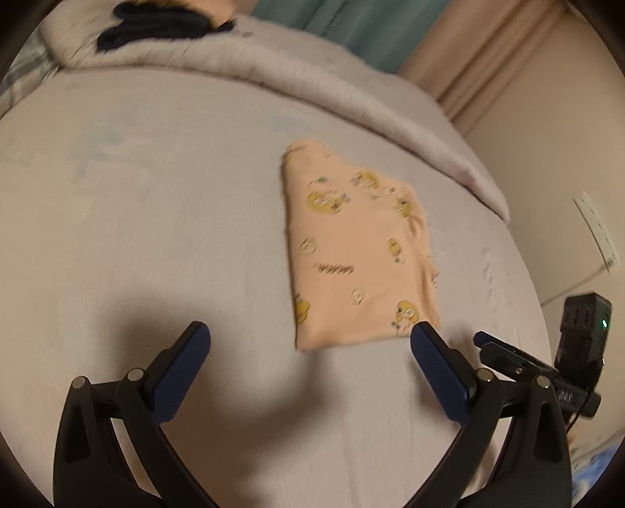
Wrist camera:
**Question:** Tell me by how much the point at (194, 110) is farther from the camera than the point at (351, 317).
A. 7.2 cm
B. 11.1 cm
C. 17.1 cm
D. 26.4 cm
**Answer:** A

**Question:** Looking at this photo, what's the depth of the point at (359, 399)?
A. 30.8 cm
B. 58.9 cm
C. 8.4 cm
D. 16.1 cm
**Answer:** D

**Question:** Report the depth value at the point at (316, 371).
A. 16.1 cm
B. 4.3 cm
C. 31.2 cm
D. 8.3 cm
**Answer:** A

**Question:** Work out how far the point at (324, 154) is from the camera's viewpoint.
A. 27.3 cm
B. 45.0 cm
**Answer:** A

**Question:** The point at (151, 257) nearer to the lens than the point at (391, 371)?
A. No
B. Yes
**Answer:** B

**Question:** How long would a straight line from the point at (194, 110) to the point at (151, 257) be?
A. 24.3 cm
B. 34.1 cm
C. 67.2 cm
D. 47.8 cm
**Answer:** A

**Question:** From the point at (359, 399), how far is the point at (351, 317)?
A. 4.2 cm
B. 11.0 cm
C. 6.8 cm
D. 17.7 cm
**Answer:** C

